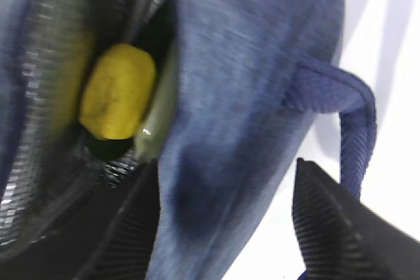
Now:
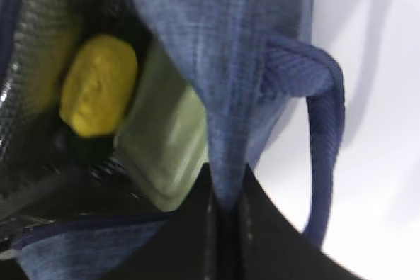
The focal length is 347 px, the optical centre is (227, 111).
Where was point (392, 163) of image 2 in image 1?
[413, 172]
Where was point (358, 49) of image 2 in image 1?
[373, 72]
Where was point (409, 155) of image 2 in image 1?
out of view
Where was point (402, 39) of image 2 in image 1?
[412, 60]
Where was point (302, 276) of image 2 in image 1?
on the gripper
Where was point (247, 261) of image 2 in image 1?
on the gripper
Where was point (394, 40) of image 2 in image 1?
[405, 62]
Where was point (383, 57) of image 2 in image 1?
[397, 77]
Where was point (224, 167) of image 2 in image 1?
moved
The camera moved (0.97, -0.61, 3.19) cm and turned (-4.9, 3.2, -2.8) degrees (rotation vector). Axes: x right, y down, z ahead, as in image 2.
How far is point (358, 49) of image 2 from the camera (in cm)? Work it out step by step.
Same point in image 1: (373, 72)
Lens distortion: small
With the camera's turn undone = (373, 72) rotated by (4.9, -3.2, 2.8) degrees = (355, 49)
Parallax in x = 355 - 358 = -3 px, too small to triangulate
Depth by eye ≈ 23.0 cm
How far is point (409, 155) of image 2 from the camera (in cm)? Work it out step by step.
Same point in image 1: out of view, so can't triangulate
Depth by eye ≈ 21.8 cm
